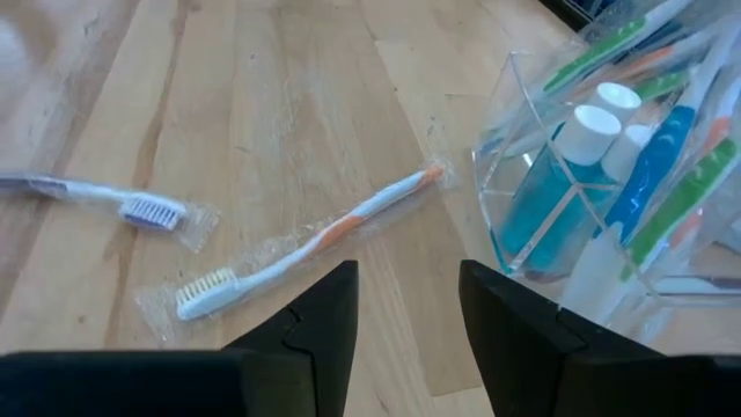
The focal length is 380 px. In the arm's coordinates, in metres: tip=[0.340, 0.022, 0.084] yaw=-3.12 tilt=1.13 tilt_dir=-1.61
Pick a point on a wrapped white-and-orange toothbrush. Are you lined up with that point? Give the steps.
Wrapped white-and-orange toothbrush: pixel (308, 250)
Going straight down, the gripper lands at: (373, 383)
Gap right in the image ≈ -0.037 m
Gap up in the image ≈ 0.063 m
Image right, in the arm's axes = (cos(yaw), sin(yaw)) = (cos(-3.12), sin(-3.12)) = (-1.000, -0.022)
Image up, in the arm's axes = (-sin(yaw), cos(yaw)) = (0.022, -1.000)
Move = gap right * image right + gap up * image up = -0.037 * (-1.000, -0.022) + 0.063 * (0.022, -1.000) = (0.038, -0.062) m
Target = tip + move = (0.340, 0.022) + (0.038, -0.062) = (0.378, -0.040) m
Distance to move = sqrt(0.038^2 + (-0.062)^2) = 0.073 m
Lined up (within 0.02 m)? 0.073 >= 0.02, so no
